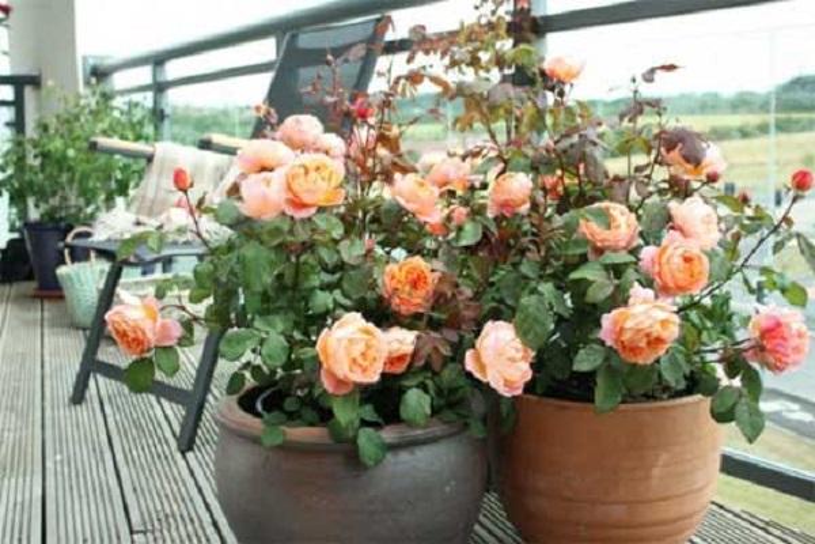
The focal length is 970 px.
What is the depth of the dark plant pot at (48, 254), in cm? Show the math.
Edge pixels: (47, 222), (39, 296)
True span ≈ 34.9 cm
Span in the image = √((47 − 39)² + (296 − 222)²) = 74 px
Depth = focal length × true span ÷ span in the image = 970 × 34.9 ÷ 74 = 457.5 cm
